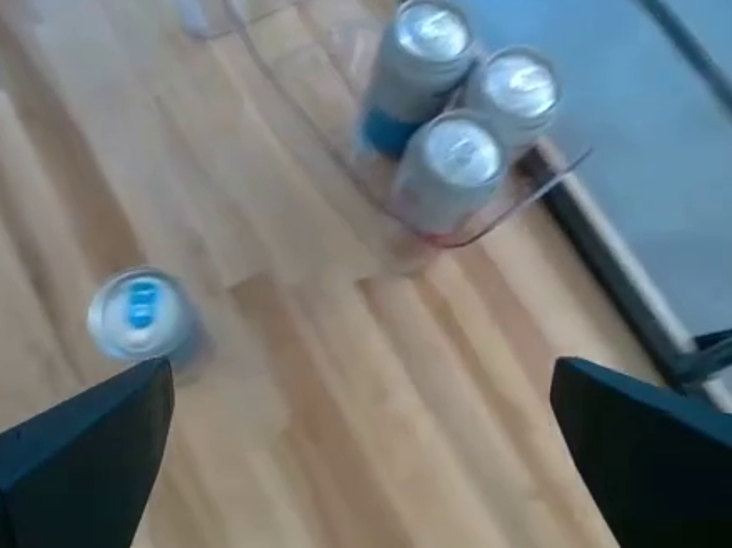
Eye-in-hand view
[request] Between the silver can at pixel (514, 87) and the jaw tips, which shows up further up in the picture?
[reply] the silver can at pixel (514, 87)
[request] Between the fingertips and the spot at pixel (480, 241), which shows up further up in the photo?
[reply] the spot at pixel (480, 241)
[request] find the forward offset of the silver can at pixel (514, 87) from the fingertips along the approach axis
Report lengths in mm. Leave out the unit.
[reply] 283
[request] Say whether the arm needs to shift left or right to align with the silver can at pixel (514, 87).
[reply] right
